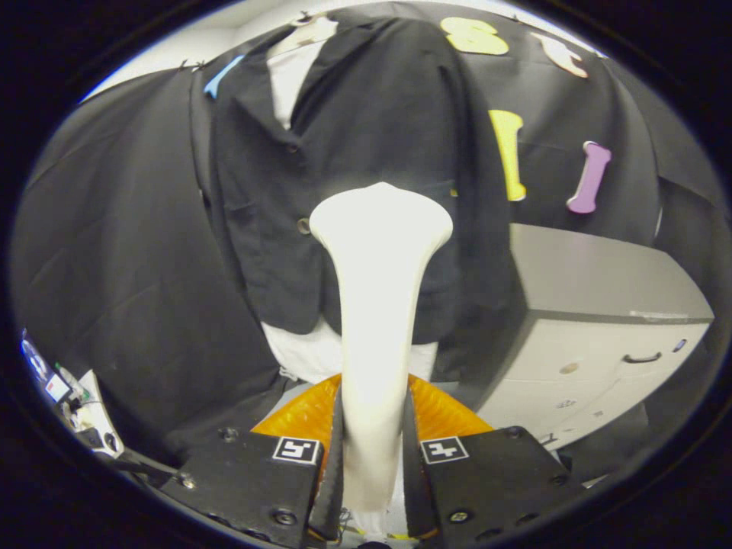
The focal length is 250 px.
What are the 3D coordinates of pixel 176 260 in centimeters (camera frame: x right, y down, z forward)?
(-73.7, -6.5, 73.8)

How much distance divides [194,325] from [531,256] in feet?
3.898

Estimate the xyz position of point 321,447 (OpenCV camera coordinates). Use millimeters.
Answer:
(-16, 68, 63)

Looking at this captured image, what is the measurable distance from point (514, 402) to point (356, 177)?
0.495 meters

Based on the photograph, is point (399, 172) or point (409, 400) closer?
point (409, 400)

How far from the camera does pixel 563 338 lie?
22.5cm

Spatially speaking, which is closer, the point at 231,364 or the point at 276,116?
the point at 276,116

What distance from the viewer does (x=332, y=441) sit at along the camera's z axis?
0.071 metres

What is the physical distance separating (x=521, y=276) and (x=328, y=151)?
31.2 centimetres

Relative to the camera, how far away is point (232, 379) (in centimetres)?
107.4

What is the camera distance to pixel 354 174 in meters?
0.262

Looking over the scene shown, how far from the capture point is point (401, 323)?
12.7 cm

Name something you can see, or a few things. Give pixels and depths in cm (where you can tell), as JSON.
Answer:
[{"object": "white flared-head garment steamer", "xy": [377, 252]}, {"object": "black buttoned jacket", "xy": [354, 152], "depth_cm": 25.1}, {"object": "white shirt", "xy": [290, 72]}]

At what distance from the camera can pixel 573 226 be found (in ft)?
1.908

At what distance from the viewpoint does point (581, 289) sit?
227mm

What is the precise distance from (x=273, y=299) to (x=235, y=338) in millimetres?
901

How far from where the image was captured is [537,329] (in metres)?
0.239

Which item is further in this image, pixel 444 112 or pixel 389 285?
pixel 444 112
